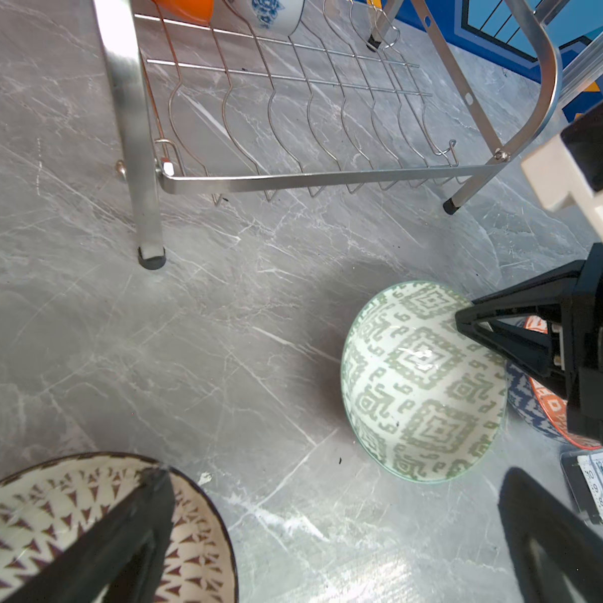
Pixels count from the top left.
Work out how much the end effector should move sideways and vertically to point at the dish rack @ [349, 72]. (Unit: m) No need to be exact. Answer in JSON. Count right and up as positive.
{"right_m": 0.02, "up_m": 0.13}
Quick sanity check: is the orange-patterned bowl @ [540, 407] closer than 0.5m to the end effector tips? Answer in JSON.
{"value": true}
